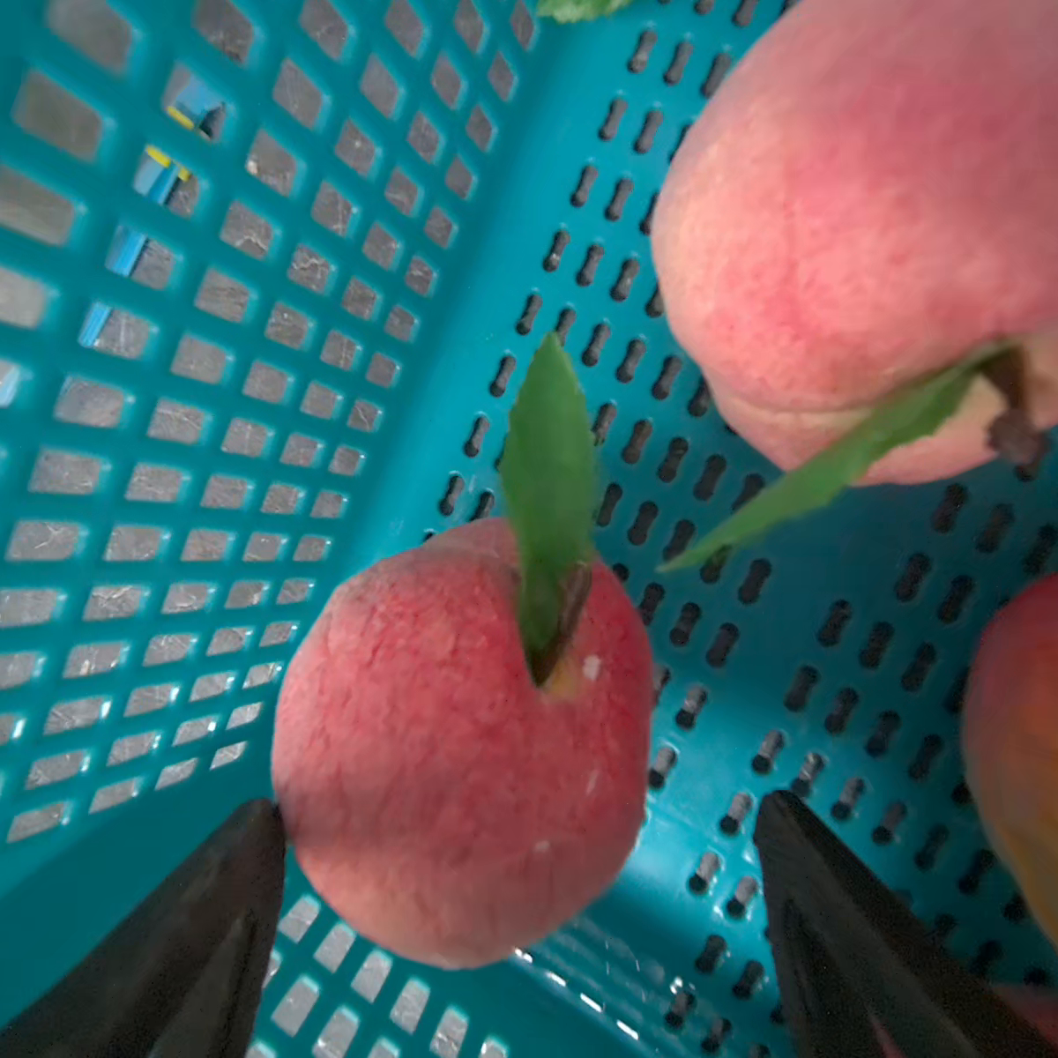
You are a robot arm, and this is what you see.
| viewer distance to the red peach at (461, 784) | 84 millimetres |
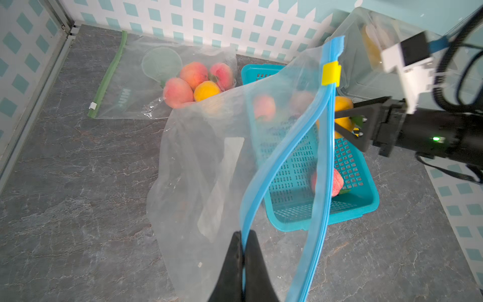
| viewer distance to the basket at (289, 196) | 425 millimetres |
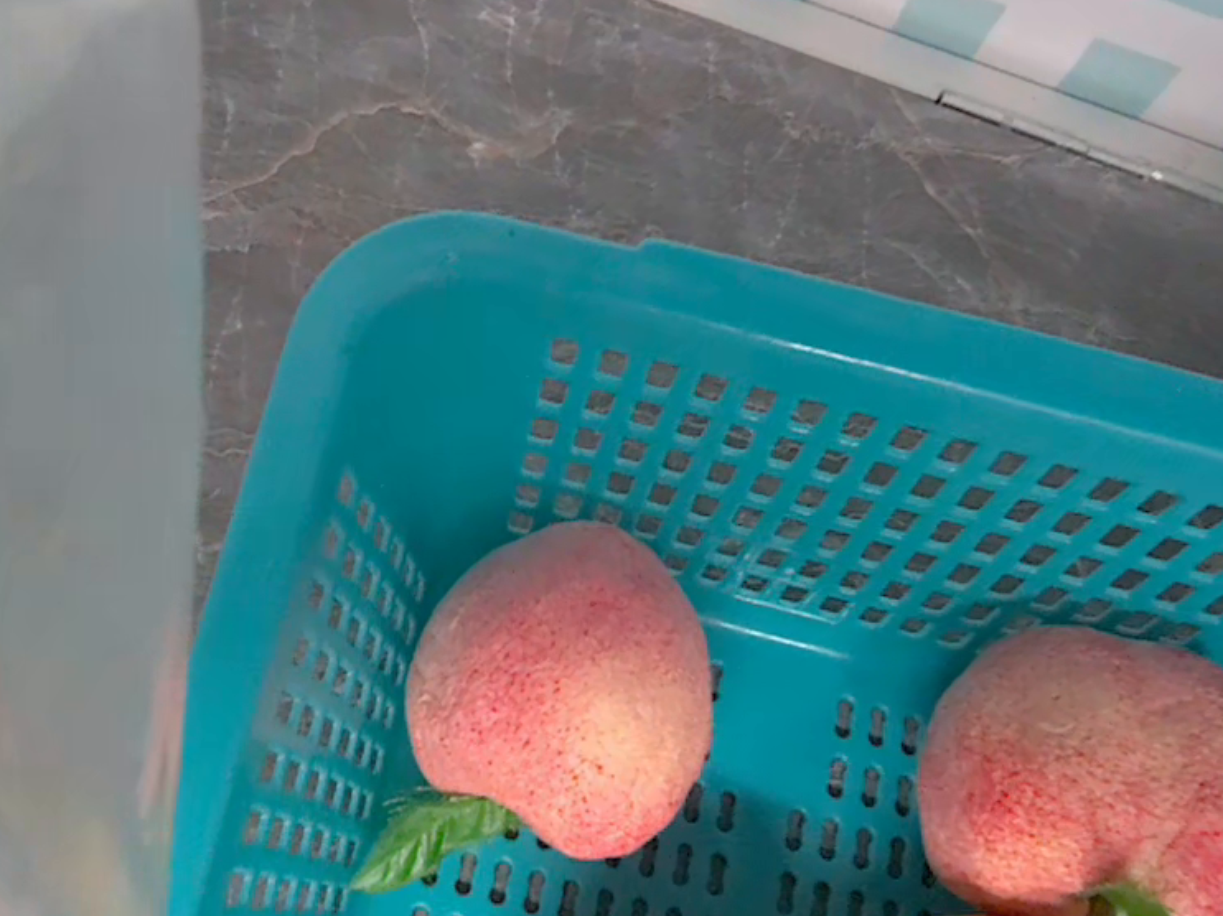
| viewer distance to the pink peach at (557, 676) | 235 millimetres |
